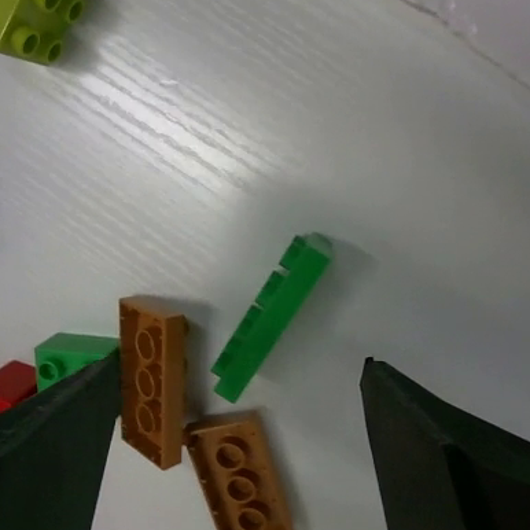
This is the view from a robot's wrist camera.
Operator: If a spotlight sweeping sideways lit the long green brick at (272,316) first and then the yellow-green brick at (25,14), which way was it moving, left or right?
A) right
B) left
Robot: B
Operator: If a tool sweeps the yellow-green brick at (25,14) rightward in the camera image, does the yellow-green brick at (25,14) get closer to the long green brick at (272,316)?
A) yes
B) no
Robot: A
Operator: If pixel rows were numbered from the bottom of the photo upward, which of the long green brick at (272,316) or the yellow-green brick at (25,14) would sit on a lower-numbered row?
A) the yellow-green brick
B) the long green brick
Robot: B
